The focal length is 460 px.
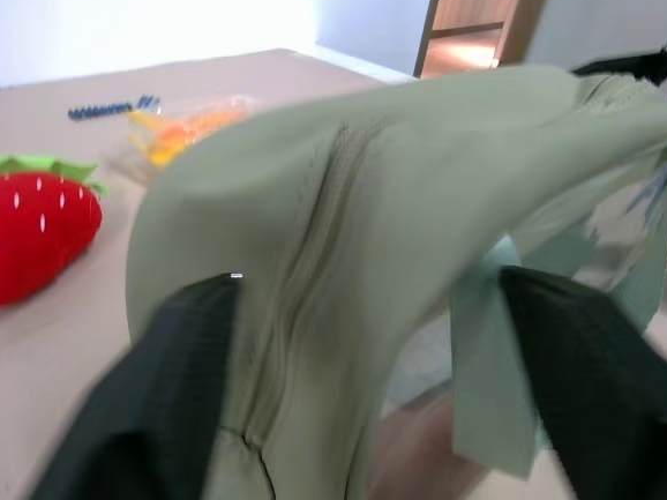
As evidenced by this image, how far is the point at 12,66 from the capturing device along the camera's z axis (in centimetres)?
52.4

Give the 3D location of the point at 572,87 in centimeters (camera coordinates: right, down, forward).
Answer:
(7.8, -5.3, 14.7)

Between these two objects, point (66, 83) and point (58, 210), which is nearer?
point (58, 210)

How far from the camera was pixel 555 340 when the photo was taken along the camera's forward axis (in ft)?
0.26

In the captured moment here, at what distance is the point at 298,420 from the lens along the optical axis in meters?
0.11

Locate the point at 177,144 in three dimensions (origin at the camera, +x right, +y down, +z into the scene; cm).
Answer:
(-12.5, -8.5, 36.4)

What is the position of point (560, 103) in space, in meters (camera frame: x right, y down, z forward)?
(0.067, -0.043, 0.134)

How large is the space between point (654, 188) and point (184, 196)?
165 mm

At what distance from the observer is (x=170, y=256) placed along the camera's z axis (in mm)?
111

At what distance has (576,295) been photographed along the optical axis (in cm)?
8.0

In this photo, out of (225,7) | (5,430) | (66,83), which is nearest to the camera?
(5,430)

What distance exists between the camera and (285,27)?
0.83 m

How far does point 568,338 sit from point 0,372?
9.99 inches

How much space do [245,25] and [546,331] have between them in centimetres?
81.1

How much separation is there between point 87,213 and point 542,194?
0.906 ft

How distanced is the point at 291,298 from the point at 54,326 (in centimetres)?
20.7

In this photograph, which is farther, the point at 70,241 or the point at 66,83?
the point at 66,83

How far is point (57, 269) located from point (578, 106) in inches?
10.90

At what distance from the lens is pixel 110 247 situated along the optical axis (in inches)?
12.39

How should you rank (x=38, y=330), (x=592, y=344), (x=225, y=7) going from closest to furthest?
(x=592, y=344) → (x=38, y=330) → (x=225, y=7)

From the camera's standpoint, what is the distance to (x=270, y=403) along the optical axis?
0.373 ft

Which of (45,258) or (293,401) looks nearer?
(293,401)

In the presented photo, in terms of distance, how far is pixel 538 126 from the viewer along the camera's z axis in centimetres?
11.4
